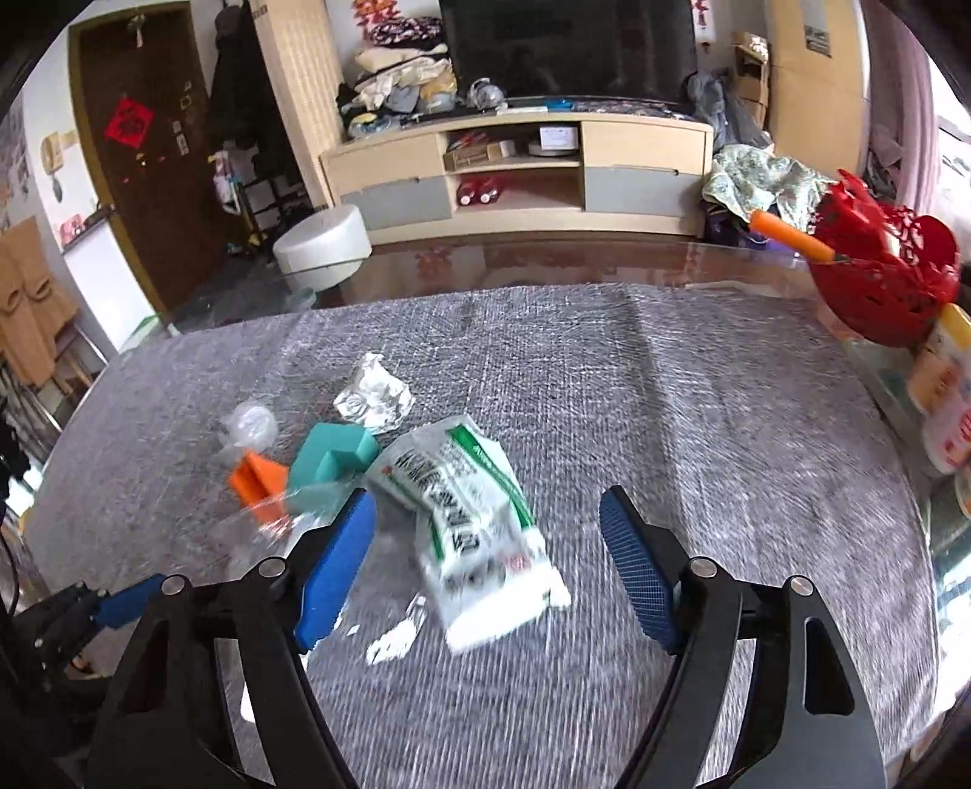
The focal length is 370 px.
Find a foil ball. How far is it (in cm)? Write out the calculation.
Position in the image: (374, 395)
Opposite edges: (350, 379), (407, 415)
Size in pixels = √((407 − 350)² + (415 − 379)²) = 67 px
Actual size ≈ 4.1 cm
Depth = focal length × actual size / size in pixels = 370 × 4.1 / 67 = 22.6 cm
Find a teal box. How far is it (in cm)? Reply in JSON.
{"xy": [331, 456], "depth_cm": 19.7}
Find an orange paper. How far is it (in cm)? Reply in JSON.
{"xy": [258, 480], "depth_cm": 16.9}
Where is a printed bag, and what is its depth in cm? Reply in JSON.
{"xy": [474, 510], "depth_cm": 14.3}
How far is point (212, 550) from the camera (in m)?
0.18
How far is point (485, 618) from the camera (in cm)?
11.4
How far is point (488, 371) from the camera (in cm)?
24.8
